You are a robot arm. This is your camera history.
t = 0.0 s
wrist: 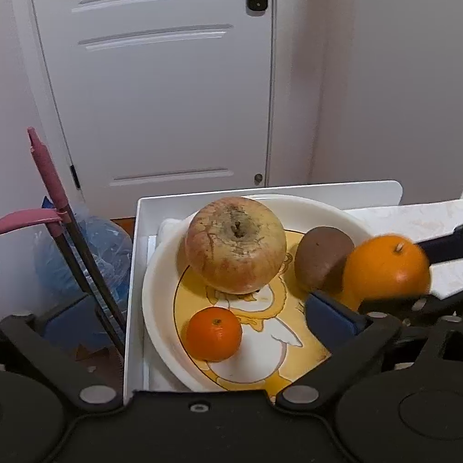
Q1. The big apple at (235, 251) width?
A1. I'd say 7.0 centimeters.

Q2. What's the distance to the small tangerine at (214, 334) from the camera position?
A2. 20.6 centimeters.

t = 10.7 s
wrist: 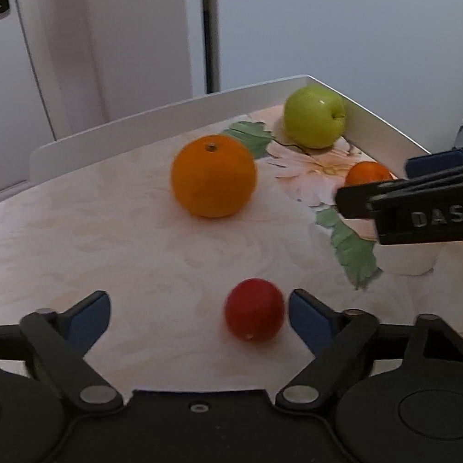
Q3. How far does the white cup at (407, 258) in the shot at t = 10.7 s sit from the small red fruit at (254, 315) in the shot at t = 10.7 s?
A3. Just about 11.9 centimeters.

